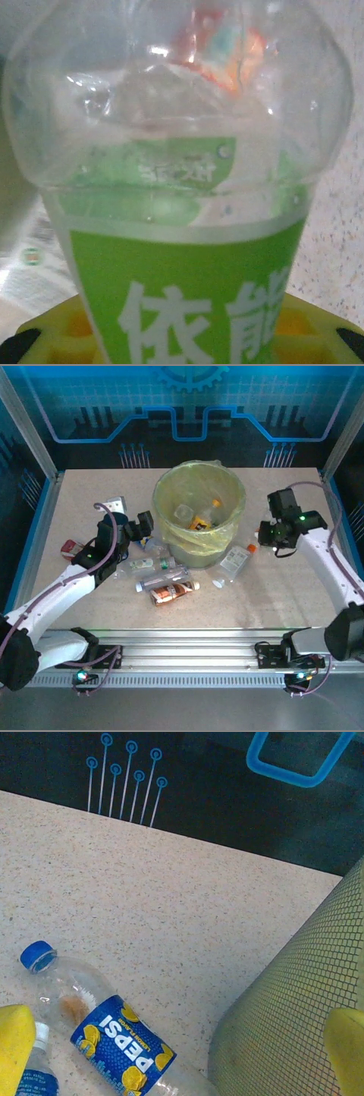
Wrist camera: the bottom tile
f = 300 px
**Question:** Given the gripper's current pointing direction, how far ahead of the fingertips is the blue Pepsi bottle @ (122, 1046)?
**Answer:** Around 0.096 m to go.

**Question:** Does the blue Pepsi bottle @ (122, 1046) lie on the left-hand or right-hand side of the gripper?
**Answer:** I'm going with left.

